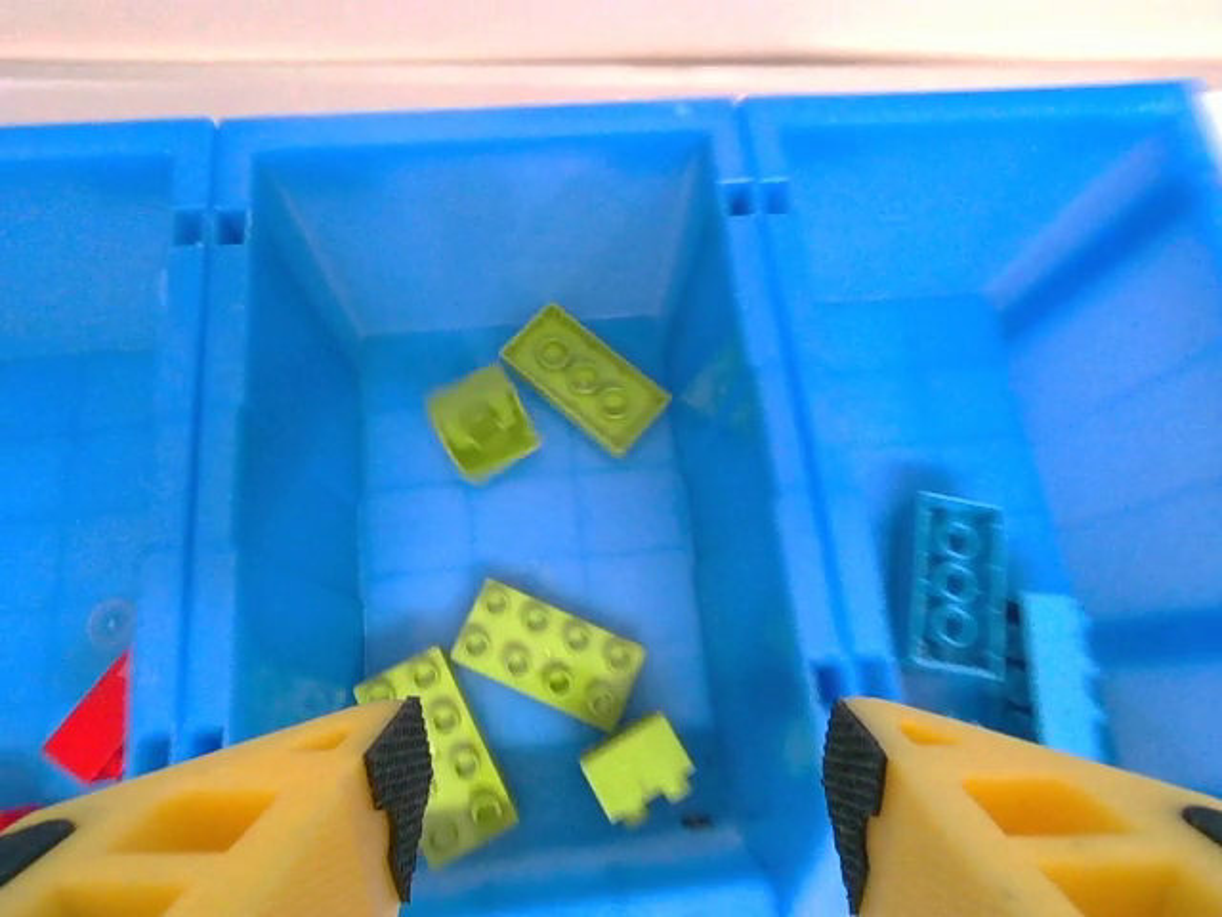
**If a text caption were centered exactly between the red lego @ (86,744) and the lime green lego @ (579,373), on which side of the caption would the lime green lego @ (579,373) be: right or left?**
right

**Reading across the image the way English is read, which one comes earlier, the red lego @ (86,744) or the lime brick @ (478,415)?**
the red lego

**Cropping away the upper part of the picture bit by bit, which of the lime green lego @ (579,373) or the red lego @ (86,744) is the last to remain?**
the red lego

